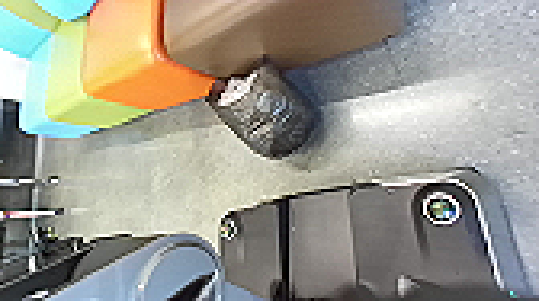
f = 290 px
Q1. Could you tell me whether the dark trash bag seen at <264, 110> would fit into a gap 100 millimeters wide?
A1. no

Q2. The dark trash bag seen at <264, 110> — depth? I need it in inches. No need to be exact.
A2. approximately 32 inches

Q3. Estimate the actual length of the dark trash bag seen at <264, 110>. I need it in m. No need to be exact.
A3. approximately 0.32 meters

